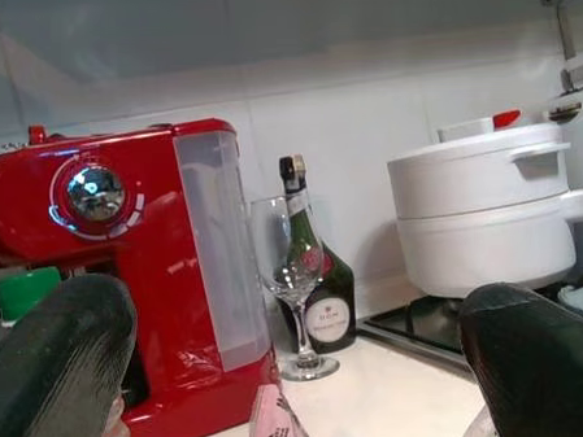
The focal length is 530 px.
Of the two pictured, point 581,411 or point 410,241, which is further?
point 410,241

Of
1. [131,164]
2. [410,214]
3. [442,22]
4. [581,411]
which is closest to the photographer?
[581,411]

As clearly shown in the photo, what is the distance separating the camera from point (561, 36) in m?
0.962

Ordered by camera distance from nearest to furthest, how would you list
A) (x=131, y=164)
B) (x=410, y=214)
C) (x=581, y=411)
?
(x=581, y=411) < (x=131, y=164) < (x=410, y=214)

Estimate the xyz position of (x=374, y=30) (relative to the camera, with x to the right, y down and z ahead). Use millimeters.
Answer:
(124, -286, 834)

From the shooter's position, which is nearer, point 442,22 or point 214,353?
point 214,353

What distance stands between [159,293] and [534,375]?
0.408 m

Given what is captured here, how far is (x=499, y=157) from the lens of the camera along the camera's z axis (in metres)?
0.558

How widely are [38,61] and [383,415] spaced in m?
0.540

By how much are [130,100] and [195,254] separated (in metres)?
0.290

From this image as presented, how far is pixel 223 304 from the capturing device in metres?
0.479

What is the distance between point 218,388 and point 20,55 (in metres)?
0.446

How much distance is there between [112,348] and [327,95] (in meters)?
0.746

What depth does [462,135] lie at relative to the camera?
24.65 inches

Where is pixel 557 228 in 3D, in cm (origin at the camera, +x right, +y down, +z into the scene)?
(27.6, 1.2, 57.0)

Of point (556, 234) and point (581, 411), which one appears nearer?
point (581, 411)

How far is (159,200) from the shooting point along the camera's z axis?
1.489ft

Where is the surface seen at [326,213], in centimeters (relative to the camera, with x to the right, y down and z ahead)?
(4.8, -0.6, 77.3)

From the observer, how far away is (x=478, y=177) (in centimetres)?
56.2

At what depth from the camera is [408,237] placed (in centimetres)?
62.8

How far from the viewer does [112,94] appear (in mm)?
651

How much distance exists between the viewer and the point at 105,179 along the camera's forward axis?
1.415 feet

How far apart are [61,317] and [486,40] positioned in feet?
3.115
